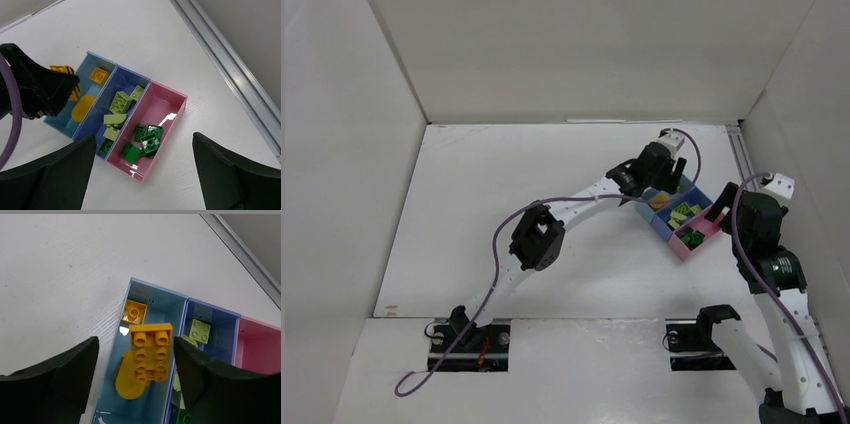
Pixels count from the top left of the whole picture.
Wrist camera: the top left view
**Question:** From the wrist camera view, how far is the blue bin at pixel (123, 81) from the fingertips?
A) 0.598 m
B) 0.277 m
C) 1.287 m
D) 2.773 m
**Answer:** B)

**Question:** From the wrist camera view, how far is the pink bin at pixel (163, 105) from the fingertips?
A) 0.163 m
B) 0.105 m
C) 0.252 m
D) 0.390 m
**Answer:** C)

